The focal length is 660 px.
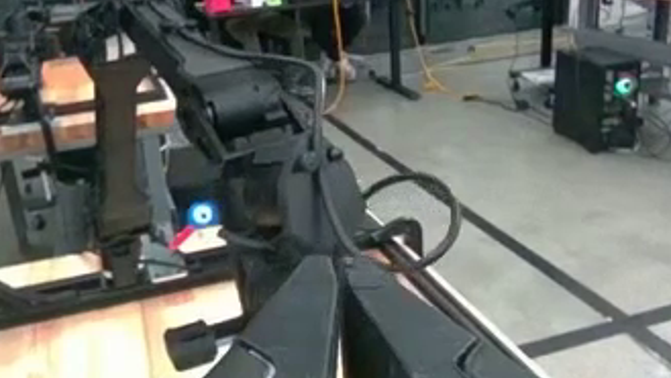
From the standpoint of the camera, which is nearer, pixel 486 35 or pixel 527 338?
pixel 527 338

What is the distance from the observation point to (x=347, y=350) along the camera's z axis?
96 millimetres

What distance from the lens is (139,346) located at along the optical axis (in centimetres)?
79.0

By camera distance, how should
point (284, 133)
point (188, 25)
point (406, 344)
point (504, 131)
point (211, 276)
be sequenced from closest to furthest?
1. point (406, 344)
2. point (284, 133)
3. point (188, 25)
4. point (211, 276)
5. point (504, 131)

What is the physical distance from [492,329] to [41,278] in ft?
2.065

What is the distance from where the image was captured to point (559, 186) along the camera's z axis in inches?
130.53

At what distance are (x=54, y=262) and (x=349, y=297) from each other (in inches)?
39.62

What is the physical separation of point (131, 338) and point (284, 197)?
18.64 inches

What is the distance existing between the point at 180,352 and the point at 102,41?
31.8cm

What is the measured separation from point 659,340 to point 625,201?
108.0 centimetres

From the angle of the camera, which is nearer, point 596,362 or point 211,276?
point 211,276

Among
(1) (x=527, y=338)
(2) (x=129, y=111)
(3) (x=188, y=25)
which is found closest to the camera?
(3) (x=188, y=25)

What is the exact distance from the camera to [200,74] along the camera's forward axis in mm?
503

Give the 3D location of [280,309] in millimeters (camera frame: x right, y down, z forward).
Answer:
(-7, 15, 85)

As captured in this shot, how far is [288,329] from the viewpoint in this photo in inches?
3.09

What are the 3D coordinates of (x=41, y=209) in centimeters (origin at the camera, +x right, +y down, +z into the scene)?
(-117.8, 8.2, 257.8)

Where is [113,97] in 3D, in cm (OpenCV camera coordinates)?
(-24.2, -10.0, 70.4)

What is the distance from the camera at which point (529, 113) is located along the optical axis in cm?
443.7

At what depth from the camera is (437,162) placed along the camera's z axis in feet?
12.191

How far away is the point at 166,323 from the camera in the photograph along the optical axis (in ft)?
2.738

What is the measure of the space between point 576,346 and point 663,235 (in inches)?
36.12

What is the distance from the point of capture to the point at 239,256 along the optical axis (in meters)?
0.504

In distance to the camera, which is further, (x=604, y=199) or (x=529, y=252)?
(x=604, y=199)
